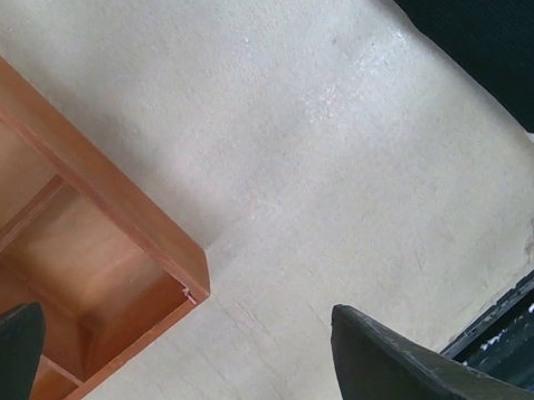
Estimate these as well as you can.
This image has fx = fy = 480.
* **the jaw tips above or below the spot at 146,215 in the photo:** below
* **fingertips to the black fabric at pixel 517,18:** 206 millimeters
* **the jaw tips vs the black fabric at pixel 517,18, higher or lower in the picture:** lower
